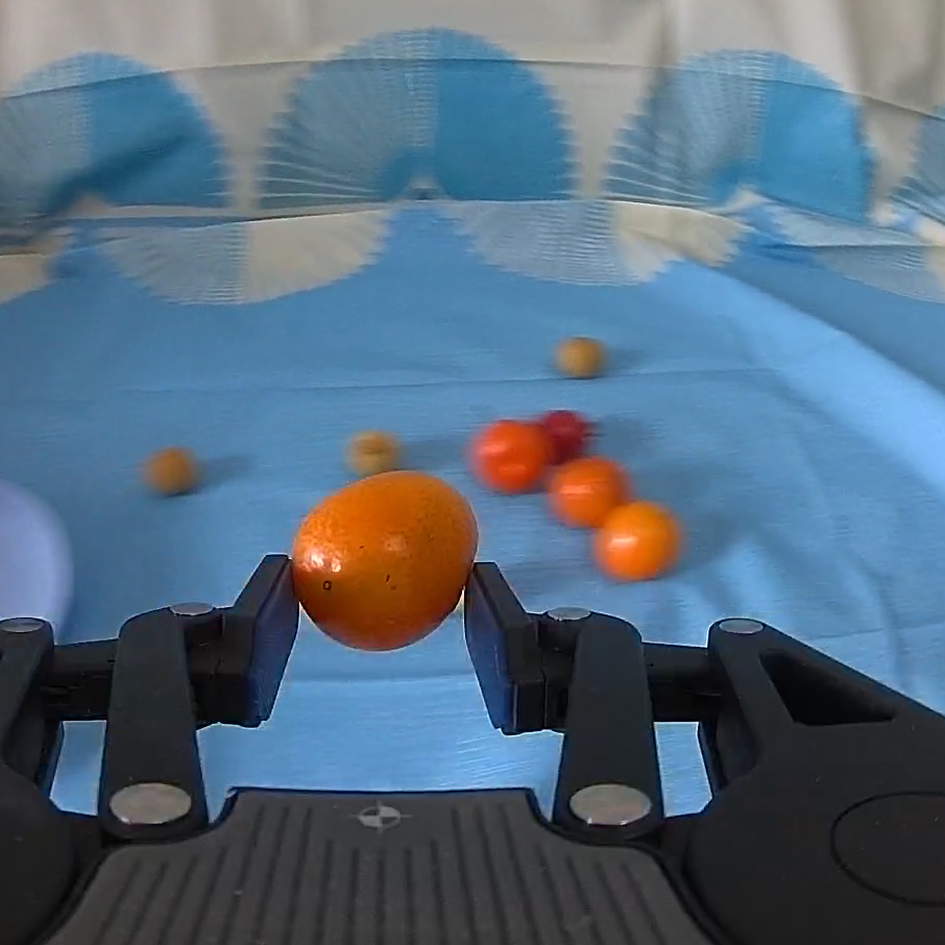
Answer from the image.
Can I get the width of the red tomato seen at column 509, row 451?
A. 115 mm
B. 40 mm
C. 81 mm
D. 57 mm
B. 40 mm
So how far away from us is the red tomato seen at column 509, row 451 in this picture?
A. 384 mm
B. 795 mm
A. 384 mm
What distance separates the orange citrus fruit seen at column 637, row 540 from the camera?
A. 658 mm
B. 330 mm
B. 330 mm
